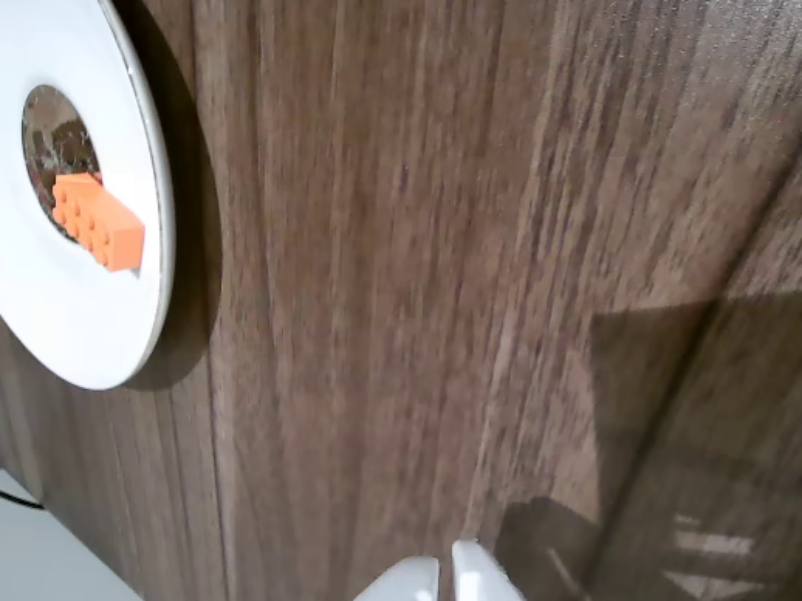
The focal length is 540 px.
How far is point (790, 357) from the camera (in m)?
0.096
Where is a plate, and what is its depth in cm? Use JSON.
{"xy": [82, 321], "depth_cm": 22.8}
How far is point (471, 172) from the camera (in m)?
0.120
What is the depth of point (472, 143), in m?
0.118
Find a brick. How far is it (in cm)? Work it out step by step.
Position in the image: (98, 223)
Opposite edges: (57, 180), (140, 263)
Span in pixels = sqrt((140 - 57)^2 + (263 - 180)^2) = 117 px
Actual span ≈ 4.1 cm
Depth = focal length * actual span / span in pixels = 540 * 4.1 / 117 = 18.9 cm
